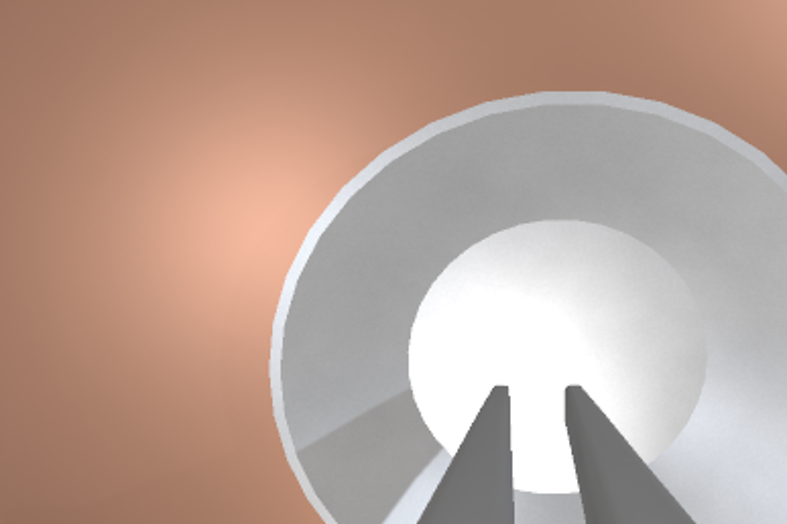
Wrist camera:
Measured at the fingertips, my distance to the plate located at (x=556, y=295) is 33 millimetres.
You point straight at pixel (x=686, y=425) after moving 48 millimetres right and 21 millimetres down.
